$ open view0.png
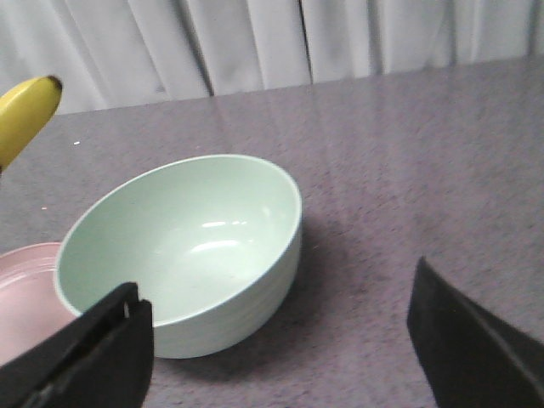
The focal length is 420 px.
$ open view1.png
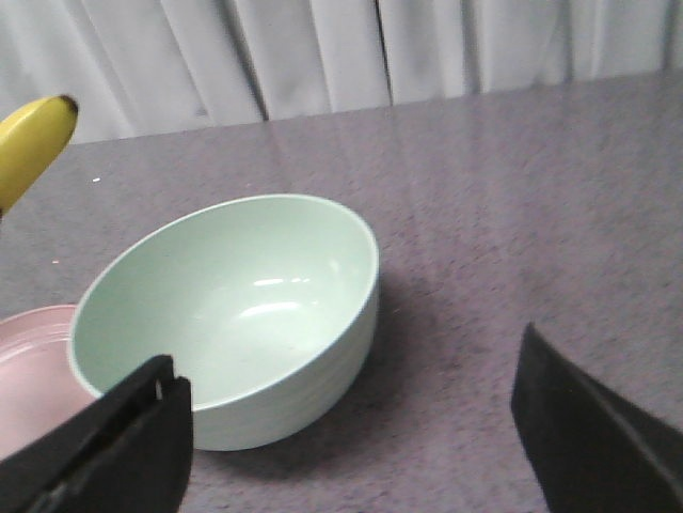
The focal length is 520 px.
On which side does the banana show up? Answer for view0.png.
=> left
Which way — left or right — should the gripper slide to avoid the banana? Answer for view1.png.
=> right
